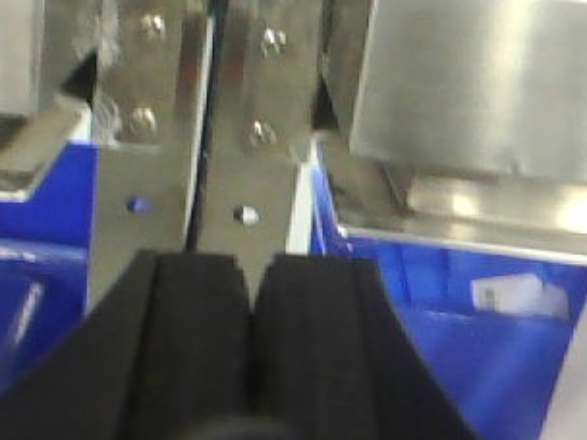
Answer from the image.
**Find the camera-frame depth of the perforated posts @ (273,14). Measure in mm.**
Roughly 452 millimetres.

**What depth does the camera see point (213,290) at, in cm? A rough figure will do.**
Its depth is about 11 centimetres.

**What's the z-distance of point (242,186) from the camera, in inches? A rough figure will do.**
Approximately 20 inches.

